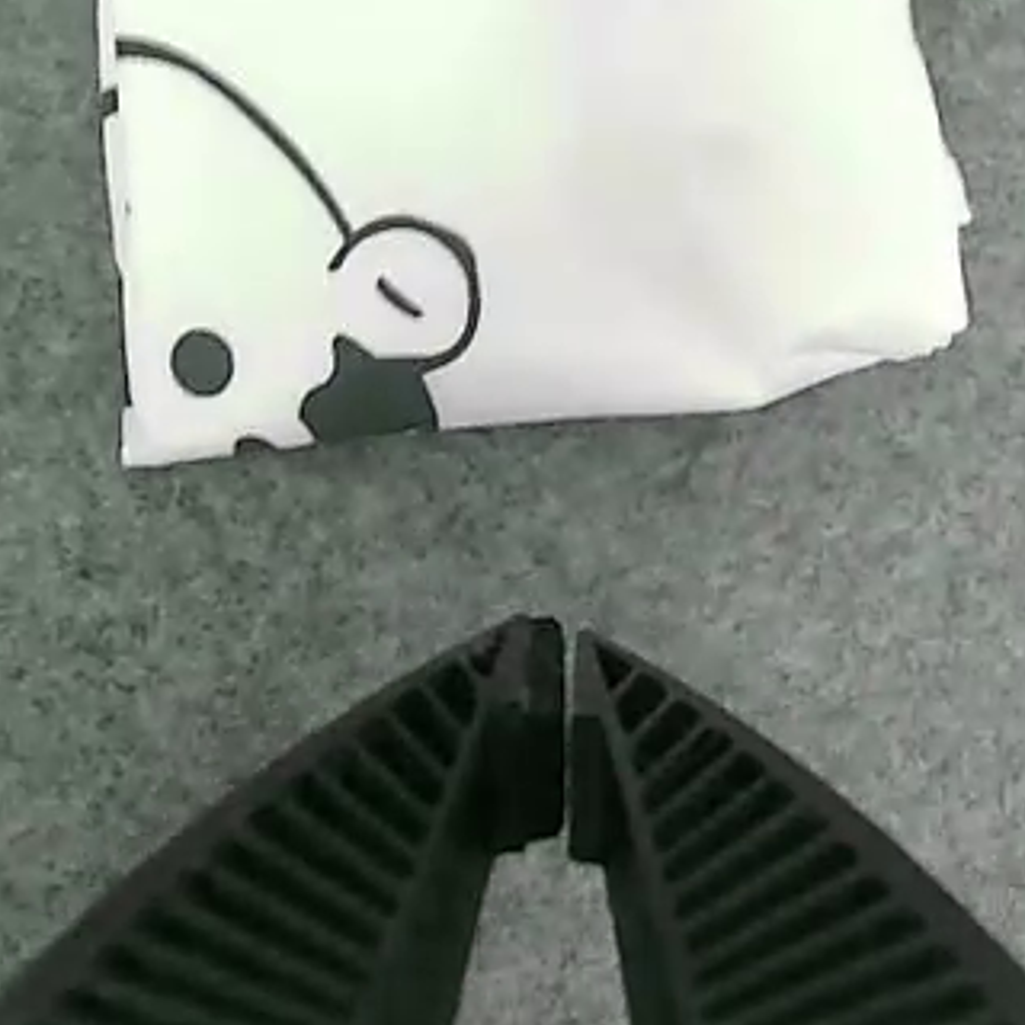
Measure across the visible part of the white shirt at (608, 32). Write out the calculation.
Physical span ~ 13.9 cm
Endpoints: (100, 63), (912, 14)
Apparent span = sqrt((912 - 100)**2 + (63 - 14)**2) = 813 px
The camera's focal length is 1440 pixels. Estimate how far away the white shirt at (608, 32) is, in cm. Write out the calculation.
Distance = focal length * physical span / apparent span = 1440 * 13.9 / 813 = 24.6 cm
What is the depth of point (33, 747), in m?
0.24
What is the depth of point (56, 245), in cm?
24.5
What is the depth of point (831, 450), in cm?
27.7
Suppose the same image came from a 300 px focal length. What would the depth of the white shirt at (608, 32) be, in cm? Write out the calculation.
Distance = focal length * physical span / apparent span = 300 * 13.9 / 813 = 5.1 cm
